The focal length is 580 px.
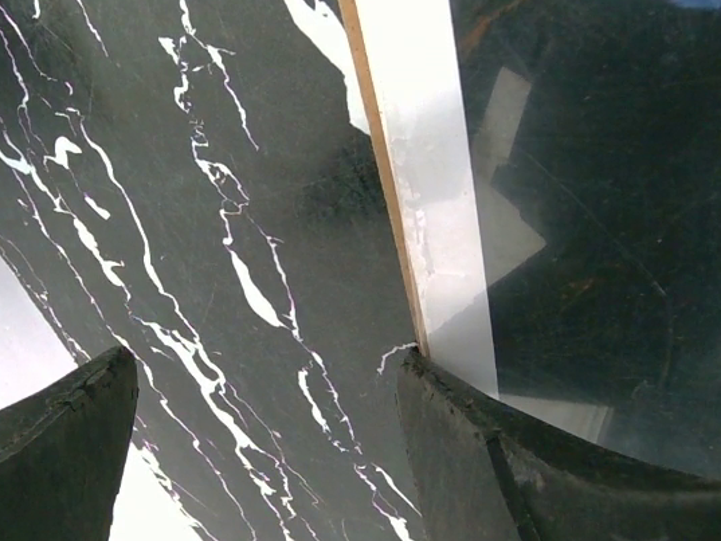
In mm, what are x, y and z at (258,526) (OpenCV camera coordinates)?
(-48, 121, 265)

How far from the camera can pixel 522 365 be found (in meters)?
0.133

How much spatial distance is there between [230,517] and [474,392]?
0.208 metres

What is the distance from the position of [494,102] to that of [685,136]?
0.029 metres

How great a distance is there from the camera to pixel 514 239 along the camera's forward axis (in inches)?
4.59

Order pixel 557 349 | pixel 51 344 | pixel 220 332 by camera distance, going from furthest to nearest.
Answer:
1. pixel 51 344
2. pixel 220 332
3. pixel 557 349

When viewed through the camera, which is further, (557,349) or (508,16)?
(557,349)

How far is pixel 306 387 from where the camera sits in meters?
0.181

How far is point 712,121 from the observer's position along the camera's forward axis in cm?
9.2

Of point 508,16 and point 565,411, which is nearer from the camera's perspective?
point 508,16

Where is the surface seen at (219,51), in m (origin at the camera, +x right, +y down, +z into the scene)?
(-0.031, -0.048, 0.125)

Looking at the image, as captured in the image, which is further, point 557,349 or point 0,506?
point 557,349

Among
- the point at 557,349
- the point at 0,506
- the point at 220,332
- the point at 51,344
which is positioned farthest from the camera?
the point at 51,344

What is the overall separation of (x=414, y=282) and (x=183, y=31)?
0.251 ft

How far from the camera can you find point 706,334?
110mm

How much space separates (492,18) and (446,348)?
73mm

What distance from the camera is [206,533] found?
0.310 m

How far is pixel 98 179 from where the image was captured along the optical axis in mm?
174

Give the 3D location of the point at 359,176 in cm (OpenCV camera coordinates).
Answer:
(-0.1, -2.0, 12.7)

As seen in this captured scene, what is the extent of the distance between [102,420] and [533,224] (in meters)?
0.093

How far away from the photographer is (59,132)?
17.0cm

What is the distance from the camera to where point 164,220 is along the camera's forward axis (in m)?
0.169

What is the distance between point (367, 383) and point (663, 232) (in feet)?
0.284
